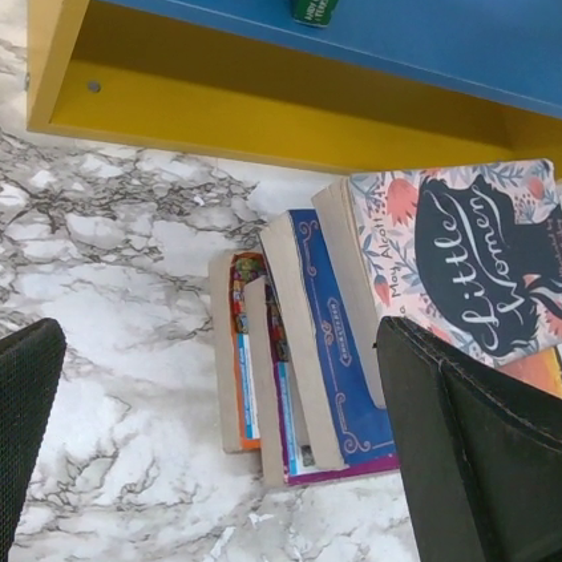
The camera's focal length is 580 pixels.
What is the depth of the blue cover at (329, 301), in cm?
32.2
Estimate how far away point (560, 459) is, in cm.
6.6
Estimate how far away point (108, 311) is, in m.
0.370
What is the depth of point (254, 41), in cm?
49.6
